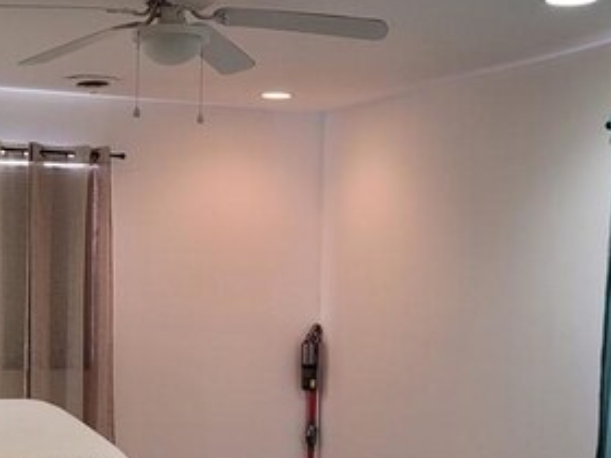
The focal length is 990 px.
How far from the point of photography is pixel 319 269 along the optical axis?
6115mm

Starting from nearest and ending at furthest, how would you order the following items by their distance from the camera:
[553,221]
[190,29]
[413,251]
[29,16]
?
[190,29]
[29,16]
[553,221]
[413,251]

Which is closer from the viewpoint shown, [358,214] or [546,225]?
[546,225]

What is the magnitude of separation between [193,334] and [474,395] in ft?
5.95

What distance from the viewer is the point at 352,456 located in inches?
224

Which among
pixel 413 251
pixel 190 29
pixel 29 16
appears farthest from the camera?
pixel 413 251

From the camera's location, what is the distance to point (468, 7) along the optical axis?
11.2 ft

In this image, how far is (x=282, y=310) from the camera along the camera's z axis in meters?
6.01

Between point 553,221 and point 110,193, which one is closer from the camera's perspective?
point 553,221

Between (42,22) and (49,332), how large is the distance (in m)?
2.18

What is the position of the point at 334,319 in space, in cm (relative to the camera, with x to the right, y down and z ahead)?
(17, 54, 594)

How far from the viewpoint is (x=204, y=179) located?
579 centimetres

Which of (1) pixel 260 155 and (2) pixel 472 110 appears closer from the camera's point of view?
(2) pixel 472 110

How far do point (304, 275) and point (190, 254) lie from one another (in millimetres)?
745

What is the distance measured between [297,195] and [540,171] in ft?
6.61

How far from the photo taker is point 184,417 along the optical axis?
573 centimetres

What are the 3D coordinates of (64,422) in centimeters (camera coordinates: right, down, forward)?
(-99, 79, 396)

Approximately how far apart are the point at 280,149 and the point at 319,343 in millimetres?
1192

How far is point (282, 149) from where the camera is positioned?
5997 millimetres

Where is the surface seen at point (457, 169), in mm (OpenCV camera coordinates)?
(716, -281, 4867)

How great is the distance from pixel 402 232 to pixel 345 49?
57.1 inches

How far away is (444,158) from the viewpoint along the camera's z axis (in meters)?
4.97

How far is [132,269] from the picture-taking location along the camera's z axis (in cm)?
559
